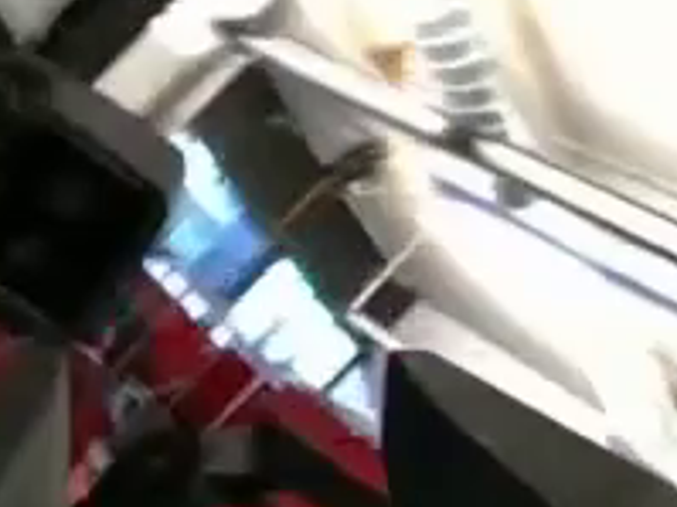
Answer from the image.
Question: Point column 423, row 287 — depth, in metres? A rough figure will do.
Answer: About 4.39 m from the camera.

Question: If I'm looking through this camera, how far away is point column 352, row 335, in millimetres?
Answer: Its depth is about 4378 mm.

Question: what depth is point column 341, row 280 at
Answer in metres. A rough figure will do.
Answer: Approximately 4.38 m.

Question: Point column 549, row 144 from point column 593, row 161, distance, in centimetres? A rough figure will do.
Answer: Estimated: 14 cm.

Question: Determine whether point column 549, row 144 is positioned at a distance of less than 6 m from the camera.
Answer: yes

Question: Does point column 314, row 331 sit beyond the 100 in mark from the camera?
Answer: yes

